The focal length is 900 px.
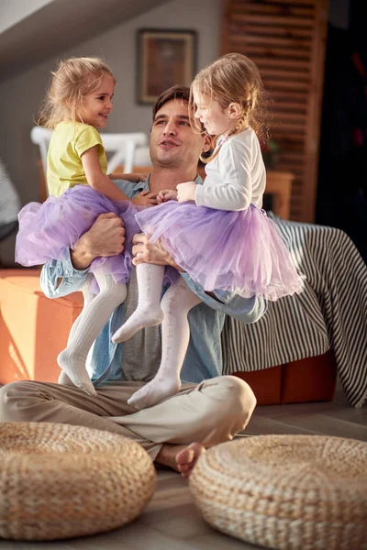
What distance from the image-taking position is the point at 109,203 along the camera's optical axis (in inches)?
91.3

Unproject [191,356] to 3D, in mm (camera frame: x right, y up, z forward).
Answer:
(21, -219, 2436)

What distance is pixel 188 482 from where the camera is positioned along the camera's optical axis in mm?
1986

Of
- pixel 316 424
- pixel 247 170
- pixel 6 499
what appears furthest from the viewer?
pixel 316 424

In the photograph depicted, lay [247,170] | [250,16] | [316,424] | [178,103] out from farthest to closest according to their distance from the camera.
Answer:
[250,16]
[316,424]
[178,103]
[247,170]

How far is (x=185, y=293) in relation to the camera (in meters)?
2.20

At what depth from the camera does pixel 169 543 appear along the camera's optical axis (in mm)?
1733

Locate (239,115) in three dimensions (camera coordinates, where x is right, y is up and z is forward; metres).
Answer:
(0.13, 0.37, 2.10)

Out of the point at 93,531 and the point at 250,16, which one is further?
the point at 250,16

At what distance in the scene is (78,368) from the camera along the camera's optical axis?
2180 mm

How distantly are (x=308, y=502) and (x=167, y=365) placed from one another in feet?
2.05

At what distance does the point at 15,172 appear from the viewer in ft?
19.2

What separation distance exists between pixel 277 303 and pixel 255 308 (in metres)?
0.82

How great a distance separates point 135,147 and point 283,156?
1.58m

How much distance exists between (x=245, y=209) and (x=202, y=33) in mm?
4179

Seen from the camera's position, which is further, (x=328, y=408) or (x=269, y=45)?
(x=269, y=45)

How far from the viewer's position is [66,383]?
91.7 inches

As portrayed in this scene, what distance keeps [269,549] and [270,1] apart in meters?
4.85

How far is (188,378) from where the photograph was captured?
7.99 ft

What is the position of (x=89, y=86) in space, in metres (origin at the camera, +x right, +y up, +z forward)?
(-0.24, 0.48, 2.29)

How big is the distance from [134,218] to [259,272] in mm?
402

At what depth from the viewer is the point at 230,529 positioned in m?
1.73

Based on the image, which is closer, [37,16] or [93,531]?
[93,531]
